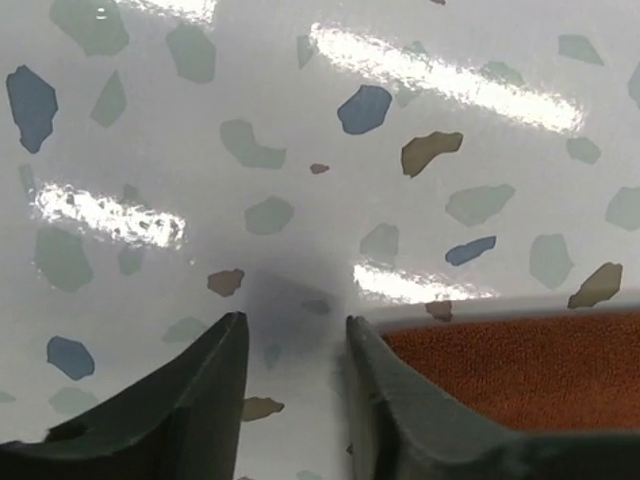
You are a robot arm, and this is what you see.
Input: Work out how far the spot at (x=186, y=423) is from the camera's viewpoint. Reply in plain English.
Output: The depth is 7.7 cm.
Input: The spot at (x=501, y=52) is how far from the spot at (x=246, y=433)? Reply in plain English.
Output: ~14.0 cm
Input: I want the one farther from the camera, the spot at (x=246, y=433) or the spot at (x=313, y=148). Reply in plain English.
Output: Looks like the spot at (x=246, y=433).
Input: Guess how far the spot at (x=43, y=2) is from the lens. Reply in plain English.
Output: It's about 13.2 cm away.
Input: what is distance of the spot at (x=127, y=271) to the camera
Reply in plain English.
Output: I'd estimate 15.4 cm.
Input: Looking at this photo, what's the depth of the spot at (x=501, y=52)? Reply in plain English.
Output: Approximately 14.6 cm.
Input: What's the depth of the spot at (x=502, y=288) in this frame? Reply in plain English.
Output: It's about 16.6 cm away.
